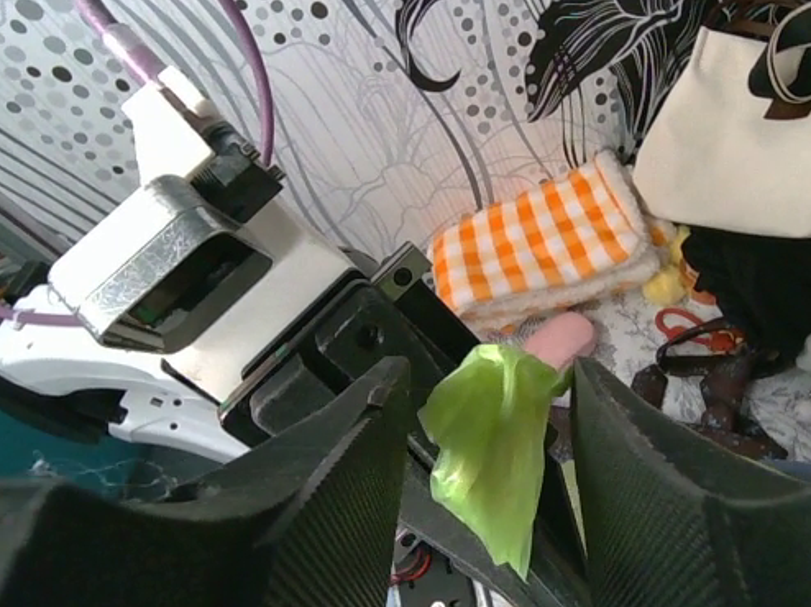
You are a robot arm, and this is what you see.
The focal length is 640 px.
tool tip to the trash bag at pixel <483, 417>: 1.2 cm.
